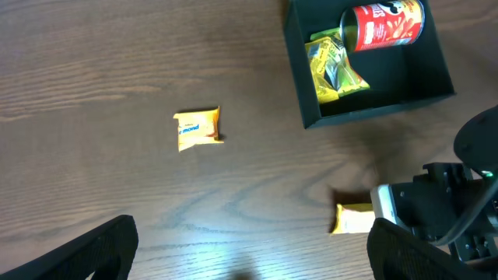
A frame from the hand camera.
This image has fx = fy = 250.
distance left right from fingers to the green packet at (348, 82)? Roughly 5.9 inches to the right.
The can at (383, 24) left of the gripper? no
In which direction and by how much should the end effector translate sideways to align with the yellow snack packet at (198, 123)? It's 3.2 inches to the left.
Depth estimate for the can at (383, 24), please. Depth: 14.5 inches.
